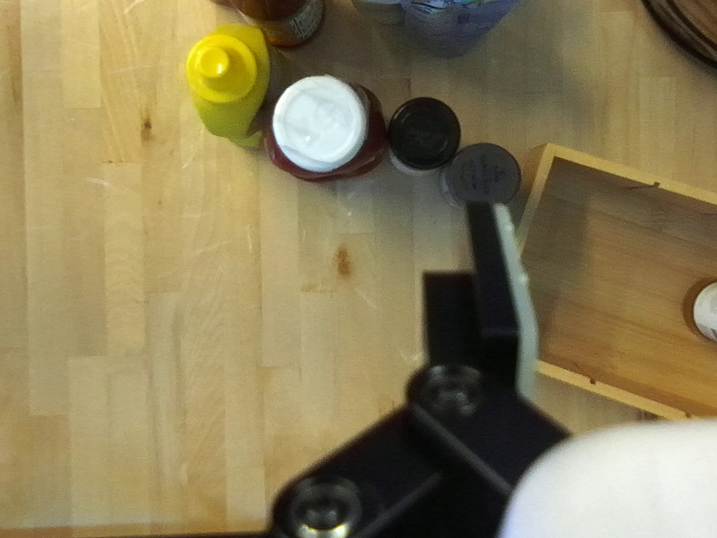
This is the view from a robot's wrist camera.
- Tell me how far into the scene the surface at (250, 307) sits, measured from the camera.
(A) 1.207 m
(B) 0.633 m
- B
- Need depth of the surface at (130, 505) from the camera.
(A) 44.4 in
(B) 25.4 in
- B
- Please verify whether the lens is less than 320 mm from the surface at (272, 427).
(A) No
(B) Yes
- A
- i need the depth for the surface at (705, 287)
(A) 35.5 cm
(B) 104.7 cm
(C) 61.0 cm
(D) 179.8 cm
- C
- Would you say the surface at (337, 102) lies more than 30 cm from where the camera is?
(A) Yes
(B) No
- A
